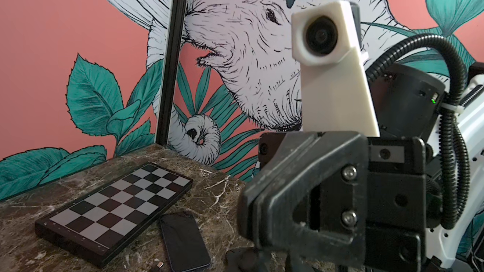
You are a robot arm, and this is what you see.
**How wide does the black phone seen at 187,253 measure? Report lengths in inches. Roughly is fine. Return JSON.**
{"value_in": 3}

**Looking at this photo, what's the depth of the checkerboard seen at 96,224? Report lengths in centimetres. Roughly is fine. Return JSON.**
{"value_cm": 45}

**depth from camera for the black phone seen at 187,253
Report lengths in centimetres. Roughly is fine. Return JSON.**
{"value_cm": 47}

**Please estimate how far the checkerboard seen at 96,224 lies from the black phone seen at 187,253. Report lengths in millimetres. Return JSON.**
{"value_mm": 169}

